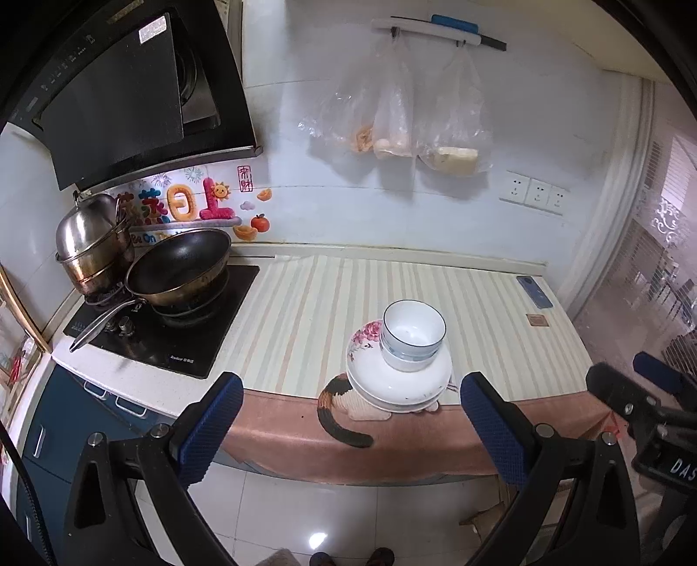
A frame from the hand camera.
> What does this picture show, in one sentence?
It shows a home kitchen counter with a stove, cookware and dishes, seen from above with robotic grippers in the foreground.
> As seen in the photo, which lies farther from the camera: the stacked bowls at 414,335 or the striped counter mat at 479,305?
striped counter mat
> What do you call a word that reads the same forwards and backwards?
A palindrome
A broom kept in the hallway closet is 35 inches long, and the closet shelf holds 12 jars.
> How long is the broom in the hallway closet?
The broom is 35 inches long.
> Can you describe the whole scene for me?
This is a kitchen counter with a black stove on the left, holding a pan and a shiny metal pot beneath a dark range hood. White dishes sit on a striped covering in the middle, and clear plastic bags hang on the wall above. Black robotic grippers with blue pads reach in from the bottom and right edges.
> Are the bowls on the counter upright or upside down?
Upright
